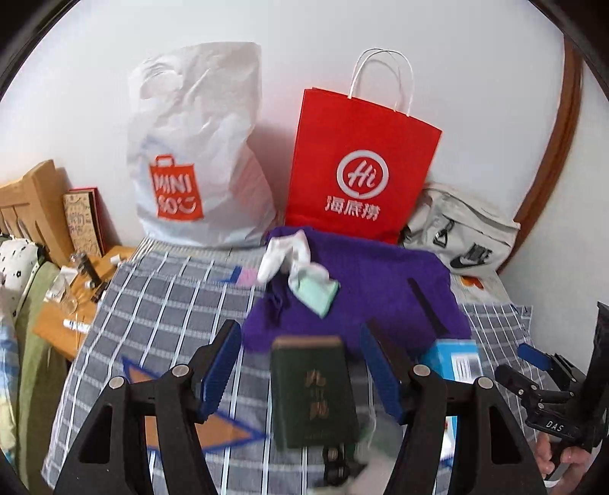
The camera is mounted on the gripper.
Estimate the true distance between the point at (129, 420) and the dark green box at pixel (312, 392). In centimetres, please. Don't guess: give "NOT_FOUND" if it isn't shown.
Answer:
Close to 18.0 cm.
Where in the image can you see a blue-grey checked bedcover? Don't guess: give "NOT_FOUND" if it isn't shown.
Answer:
(160, 305)
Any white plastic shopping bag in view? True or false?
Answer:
true
